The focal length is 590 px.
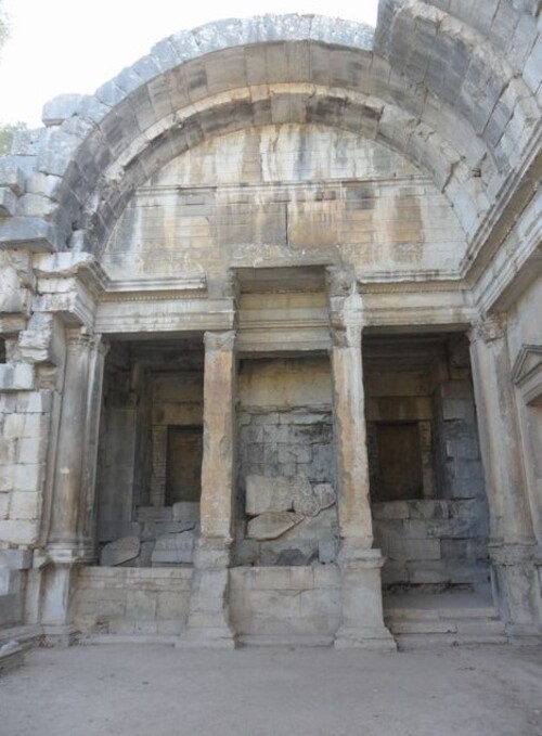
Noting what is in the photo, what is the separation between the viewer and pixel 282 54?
7.96m

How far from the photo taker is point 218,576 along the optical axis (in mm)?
6848

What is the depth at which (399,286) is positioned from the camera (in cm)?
790

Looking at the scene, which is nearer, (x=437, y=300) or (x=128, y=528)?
(x=437, y=300)

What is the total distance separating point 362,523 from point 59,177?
5618 mm

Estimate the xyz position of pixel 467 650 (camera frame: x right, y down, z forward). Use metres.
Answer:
(2.07, 2.98, 6.19)

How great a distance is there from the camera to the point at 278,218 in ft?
27.4

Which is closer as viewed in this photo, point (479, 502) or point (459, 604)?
point (459, 604)

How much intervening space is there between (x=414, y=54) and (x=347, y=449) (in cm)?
492

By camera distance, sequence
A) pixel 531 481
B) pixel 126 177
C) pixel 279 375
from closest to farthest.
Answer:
pixel 531 481
pixel 126 177
pixel 279 375

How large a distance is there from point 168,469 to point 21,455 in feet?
15.0

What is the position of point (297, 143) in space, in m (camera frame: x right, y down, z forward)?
(0.39, -3.31, 8.67)

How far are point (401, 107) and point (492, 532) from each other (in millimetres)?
5747

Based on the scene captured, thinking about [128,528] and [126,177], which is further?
[128,528]

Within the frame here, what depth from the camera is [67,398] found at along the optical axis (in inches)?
295

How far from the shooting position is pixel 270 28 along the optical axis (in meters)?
7.75

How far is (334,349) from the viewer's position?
7773mm

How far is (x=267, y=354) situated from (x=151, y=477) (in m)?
3.85

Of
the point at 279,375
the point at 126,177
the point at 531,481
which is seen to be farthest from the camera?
the point at 279,375

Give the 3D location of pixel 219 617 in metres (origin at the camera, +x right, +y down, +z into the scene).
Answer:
(-0.58, 2.79, 6.58)

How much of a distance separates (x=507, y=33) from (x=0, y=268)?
6232mm

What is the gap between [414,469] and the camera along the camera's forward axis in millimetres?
11320

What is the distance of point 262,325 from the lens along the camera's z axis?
8422mm
